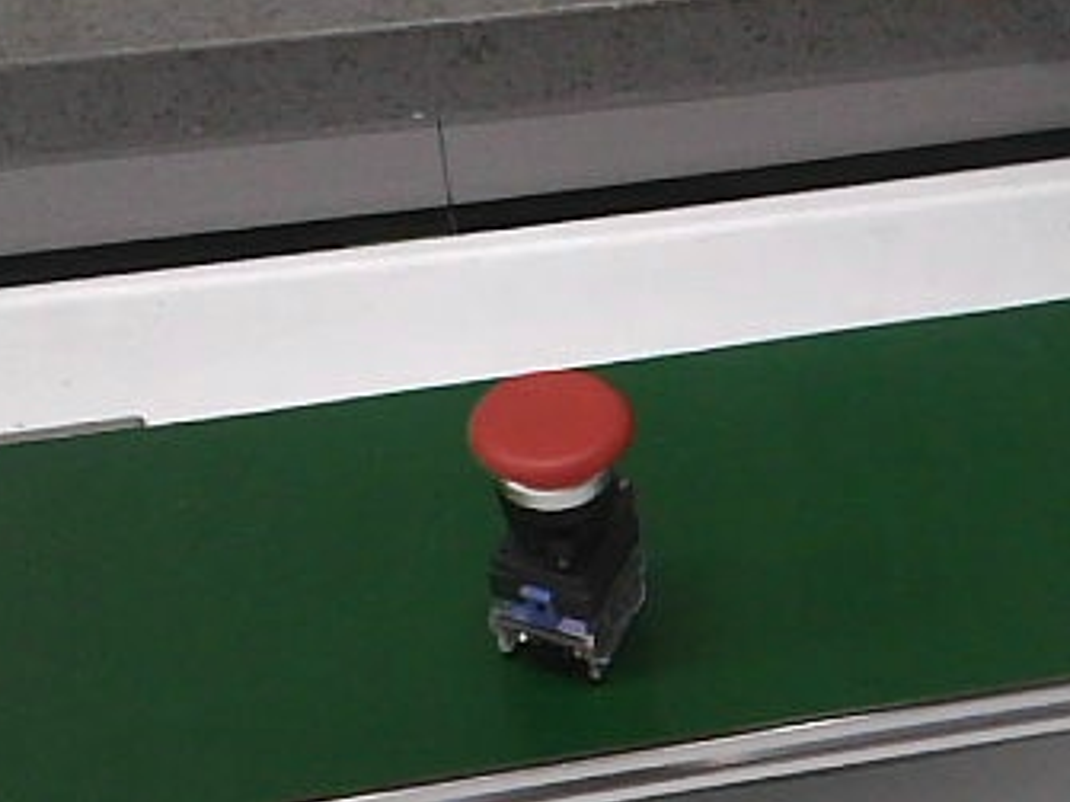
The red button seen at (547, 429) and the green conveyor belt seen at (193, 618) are one hundred thirty-three millimetres apart.
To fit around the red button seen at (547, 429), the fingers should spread thirty-seven millimetres.
